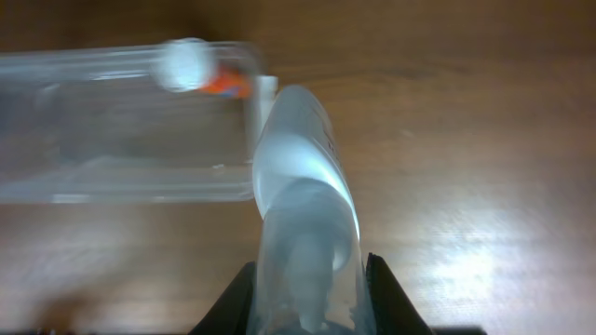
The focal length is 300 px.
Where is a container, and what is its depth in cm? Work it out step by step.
Pixel: (110, 139)
Edge pixels: (131, 48), (132, 200)
Apparent span = sqrt((132 - 131)**2 + (200 - 48)**2) = 152 px
Physical span ~ 18.8 cm
Distance = focal length * physical span / apparent span = 300 * 18.8 / 152 = 37.1 cm
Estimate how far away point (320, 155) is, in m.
0.104
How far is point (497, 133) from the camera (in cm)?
32.5
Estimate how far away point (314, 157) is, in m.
0.103
